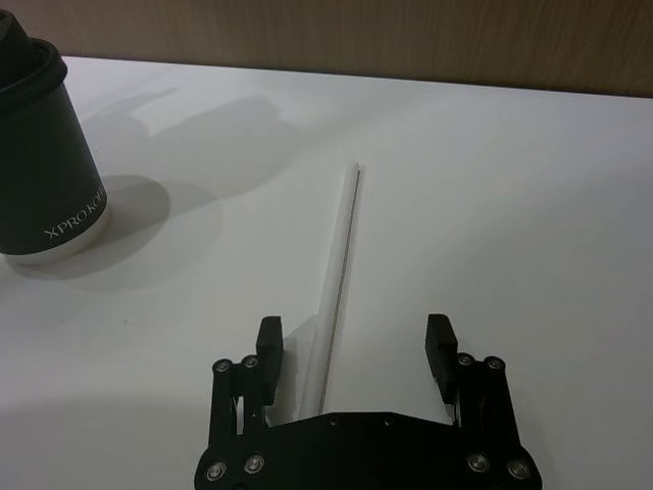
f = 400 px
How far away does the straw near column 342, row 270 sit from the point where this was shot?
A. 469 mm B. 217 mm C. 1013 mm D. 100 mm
B
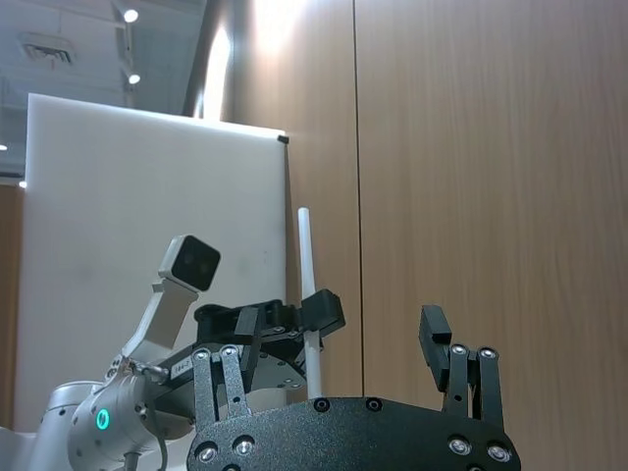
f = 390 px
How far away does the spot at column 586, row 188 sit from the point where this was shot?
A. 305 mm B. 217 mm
A
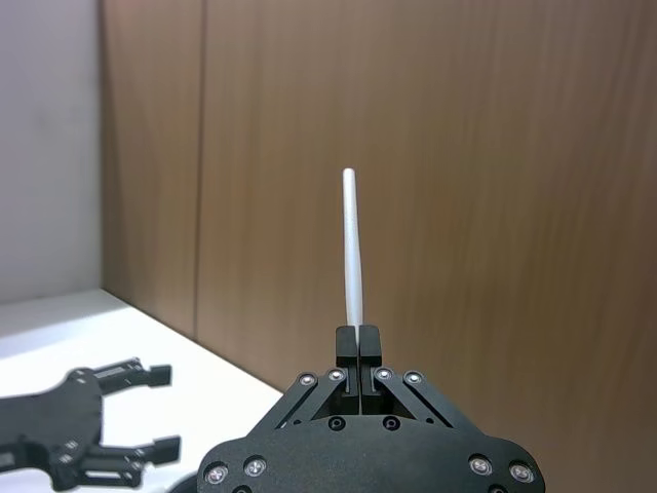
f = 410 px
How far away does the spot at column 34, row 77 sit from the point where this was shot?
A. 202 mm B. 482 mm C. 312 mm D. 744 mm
D
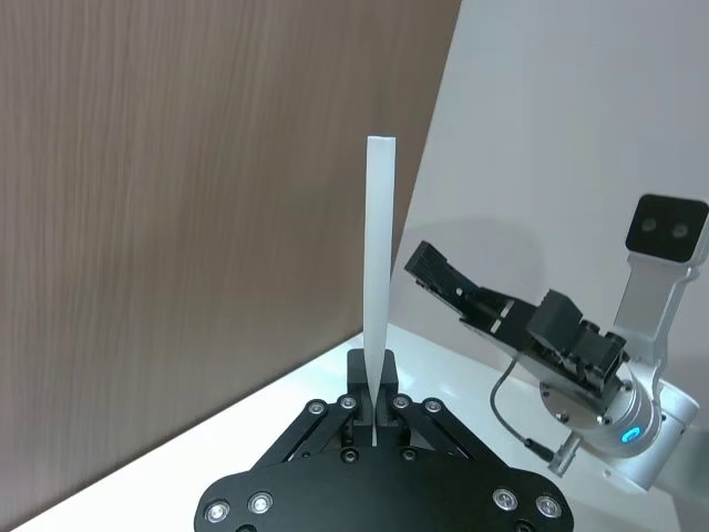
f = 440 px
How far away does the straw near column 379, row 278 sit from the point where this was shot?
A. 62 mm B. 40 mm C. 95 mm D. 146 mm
D
